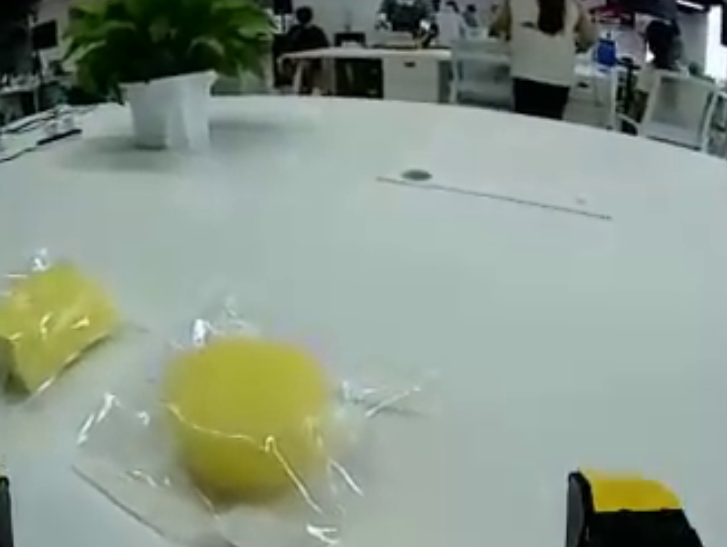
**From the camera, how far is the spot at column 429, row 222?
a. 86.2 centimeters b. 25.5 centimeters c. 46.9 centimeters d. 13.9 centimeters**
c

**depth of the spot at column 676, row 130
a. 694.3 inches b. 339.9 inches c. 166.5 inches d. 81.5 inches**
d

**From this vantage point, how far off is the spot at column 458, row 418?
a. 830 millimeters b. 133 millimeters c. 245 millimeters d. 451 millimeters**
c

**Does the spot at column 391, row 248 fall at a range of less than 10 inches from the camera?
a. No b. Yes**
a

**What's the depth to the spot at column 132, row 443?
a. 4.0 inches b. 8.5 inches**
b

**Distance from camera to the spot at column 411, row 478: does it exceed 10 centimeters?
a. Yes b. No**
a

